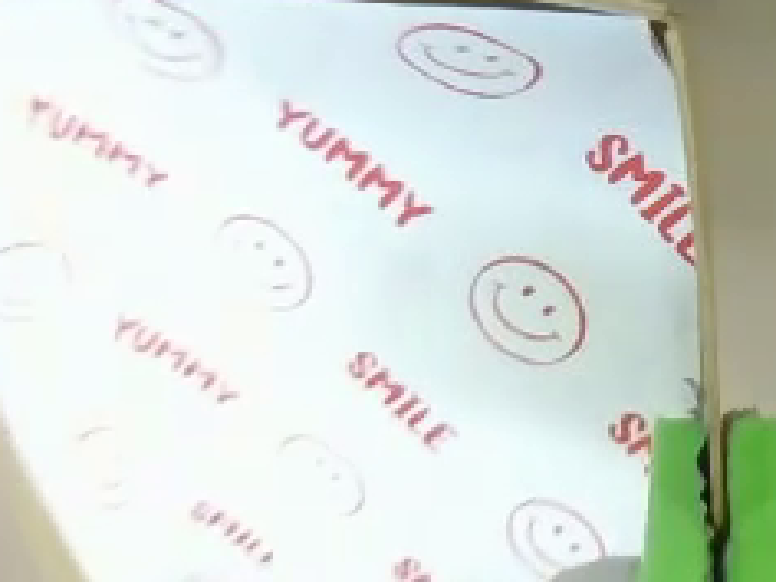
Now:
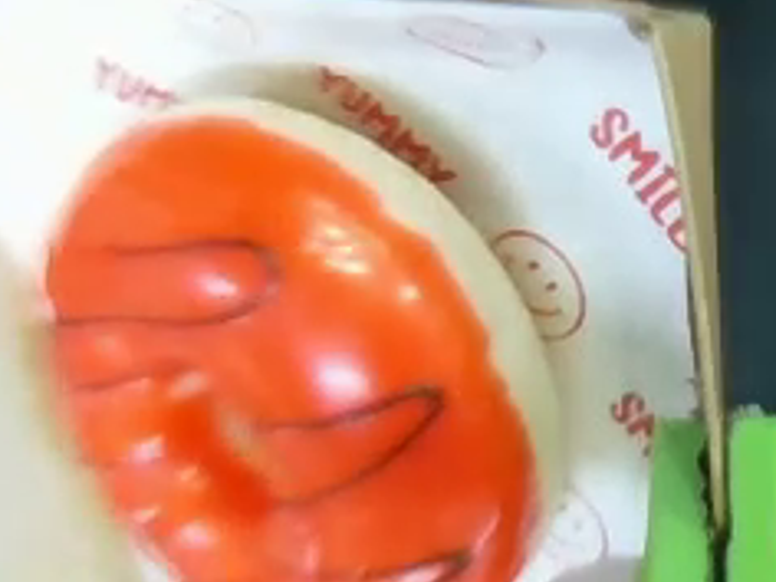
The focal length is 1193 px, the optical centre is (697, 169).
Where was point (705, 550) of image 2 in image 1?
on the gripper
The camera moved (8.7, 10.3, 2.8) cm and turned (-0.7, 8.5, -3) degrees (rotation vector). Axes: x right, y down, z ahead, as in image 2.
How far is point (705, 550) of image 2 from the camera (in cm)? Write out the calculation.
In image 1: it moves with the camera, so can't triangulate
Estimated depth: about 12.1 cm
